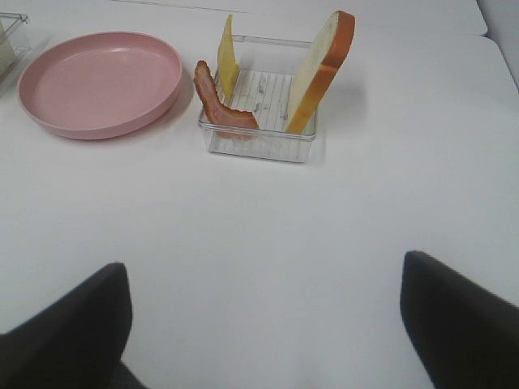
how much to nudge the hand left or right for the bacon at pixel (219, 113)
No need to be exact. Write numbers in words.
Left by thirty-nine millimetres.

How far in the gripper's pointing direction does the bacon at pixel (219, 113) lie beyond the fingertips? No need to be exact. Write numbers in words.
Three hundred sixty-two millimetres.

